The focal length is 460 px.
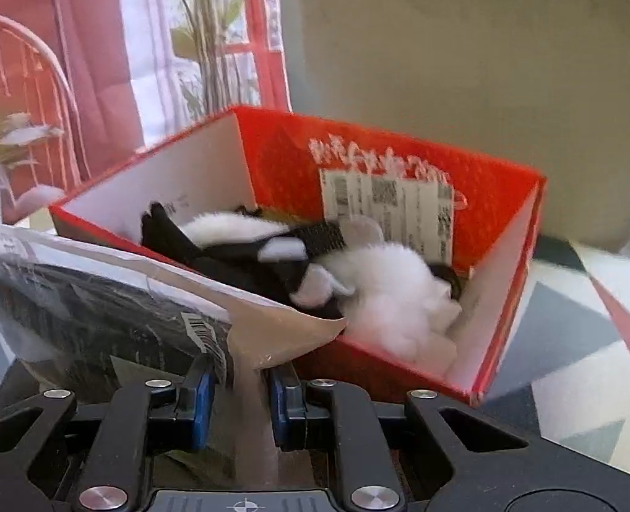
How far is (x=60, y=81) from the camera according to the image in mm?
527

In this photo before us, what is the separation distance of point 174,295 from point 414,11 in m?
0.36

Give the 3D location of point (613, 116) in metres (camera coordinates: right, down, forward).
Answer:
(0.287, -0.127, 0.354)

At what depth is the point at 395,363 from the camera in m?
0.18

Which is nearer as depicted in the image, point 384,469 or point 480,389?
point 384,469

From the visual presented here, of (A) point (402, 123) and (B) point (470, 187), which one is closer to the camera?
(B) point (470, 187)

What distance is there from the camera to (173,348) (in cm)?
13.2

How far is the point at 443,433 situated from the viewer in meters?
0.07

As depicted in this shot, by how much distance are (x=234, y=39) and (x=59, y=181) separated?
0.42m

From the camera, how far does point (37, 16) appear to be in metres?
0.46

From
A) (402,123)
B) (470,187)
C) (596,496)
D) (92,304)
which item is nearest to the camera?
(596,496)

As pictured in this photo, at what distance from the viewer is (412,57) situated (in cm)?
40.9

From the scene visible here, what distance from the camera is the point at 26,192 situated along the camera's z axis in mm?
539

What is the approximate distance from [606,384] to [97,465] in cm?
38.4

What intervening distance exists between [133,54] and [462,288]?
572mm

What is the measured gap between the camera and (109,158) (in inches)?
25.68

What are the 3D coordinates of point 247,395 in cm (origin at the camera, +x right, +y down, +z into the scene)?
(-1.8, 3.8, 12.2)

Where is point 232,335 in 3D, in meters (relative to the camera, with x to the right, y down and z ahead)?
(-0.022, 0.022, 0.124)

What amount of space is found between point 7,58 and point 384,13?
45.1 centimetres

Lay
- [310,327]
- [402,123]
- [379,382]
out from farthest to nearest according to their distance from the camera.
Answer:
[402,123]
[379,382]
[310,327]

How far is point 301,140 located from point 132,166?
0.16 meters

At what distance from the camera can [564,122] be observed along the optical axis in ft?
1.25

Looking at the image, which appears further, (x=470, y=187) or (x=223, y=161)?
(x=223, y=161)
